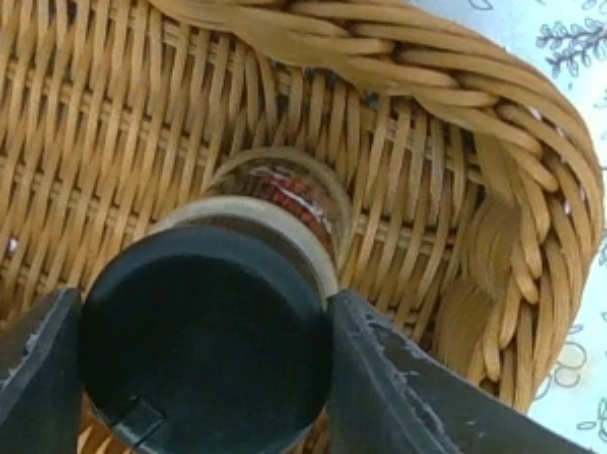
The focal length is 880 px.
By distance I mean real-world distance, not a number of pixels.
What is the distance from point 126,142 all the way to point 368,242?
7.2 centimetres

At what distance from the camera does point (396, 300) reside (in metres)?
0.25

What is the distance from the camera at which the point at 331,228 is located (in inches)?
8.09

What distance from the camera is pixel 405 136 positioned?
23.2cm

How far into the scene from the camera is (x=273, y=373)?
0.13 metres

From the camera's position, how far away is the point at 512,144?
0.594 ft

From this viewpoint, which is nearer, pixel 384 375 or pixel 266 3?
pixel 384 375

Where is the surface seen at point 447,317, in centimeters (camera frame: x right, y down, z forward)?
(3.7, 2.3, 23.5)

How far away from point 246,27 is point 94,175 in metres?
0.07

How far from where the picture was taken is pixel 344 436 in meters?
0.12

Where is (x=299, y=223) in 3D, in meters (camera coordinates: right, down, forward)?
(-0.001, -0.001, 0.163)

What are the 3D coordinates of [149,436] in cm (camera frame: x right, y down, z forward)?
(-2.4, 3.3, 13.6)

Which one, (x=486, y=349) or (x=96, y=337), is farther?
(x=486, y=349)

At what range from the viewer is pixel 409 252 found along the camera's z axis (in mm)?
241

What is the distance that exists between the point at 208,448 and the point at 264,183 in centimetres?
7.1

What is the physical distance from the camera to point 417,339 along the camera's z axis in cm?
24.4

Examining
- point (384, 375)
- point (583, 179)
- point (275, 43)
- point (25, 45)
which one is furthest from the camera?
point (25, 45)

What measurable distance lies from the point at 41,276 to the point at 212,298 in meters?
0.14

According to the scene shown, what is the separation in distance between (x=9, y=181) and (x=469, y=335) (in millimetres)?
135

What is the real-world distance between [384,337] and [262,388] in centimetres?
2.5

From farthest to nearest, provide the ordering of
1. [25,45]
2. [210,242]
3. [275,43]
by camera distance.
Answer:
[25,45] → [275,43] → [210,242]

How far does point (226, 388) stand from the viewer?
0.13 m
